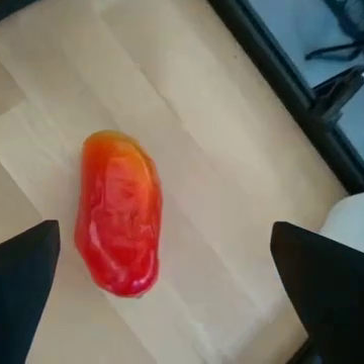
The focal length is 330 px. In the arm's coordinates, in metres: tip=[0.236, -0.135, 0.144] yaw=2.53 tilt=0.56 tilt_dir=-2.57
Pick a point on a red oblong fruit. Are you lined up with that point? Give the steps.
Red oblong fruit: at (118, 212)
Where the gripper would land: (116, 234)
Gap right in the image ~ 0.000 m
Gap up in the image ~ 0.015 m
Image right, in the arm's axes = (cos(yaw), sin(yaw)) = (cos(2.53), sin(2.53)) = (-0.819, 0.574)
Image up, in the arm's axes = (-sin(yaw), cos(yaw)) = (-0.574, -0.819)
Move = gap right * image right + gap up * image up = 0.000 * (-0.819, 0.574) + 0.015 * (-0.574, -0.819) = (-0.009, -0.012) m
New position = tip + move = (0.236, -0.135) + (-0.009, -0.012) = (0.227, -0.147) m
Length of the move = sqrt((-0.009)**2 + (-0.012)**2) = 0.015 m
Lined up (within 0.02 m)? 0.015 < 0.02, so yes
